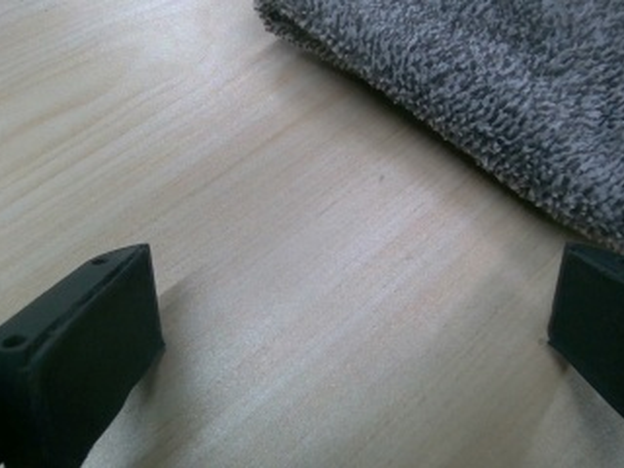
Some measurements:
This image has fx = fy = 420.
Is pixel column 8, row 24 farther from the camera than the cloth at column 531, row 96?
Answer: yes
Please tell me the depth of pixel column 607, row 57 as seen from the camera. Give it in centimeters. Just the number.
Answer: 11.5
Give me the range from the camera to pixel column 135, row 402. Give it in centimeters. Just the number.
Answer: 9.5
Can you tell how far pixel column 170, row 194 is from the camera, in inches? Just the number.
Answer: 4.7
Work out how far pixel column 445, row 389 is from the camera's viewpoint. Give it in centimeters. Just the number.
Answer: 9.7
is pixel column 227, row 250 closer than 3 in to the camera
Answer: no
